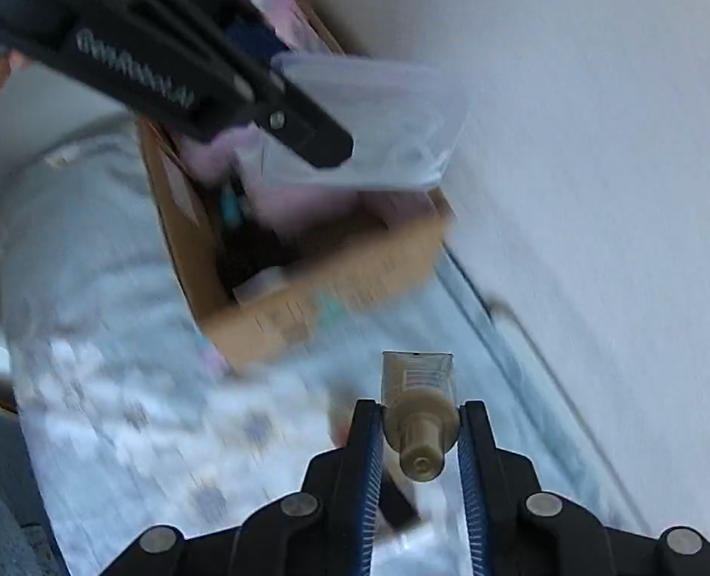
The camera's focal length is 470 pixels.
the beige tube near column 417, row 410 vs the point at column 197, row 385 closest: The beige tube near column 417, row 410
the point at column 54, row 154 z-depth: 41.4 cm
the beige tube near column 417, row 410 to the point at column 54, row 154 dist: 49.4 cm
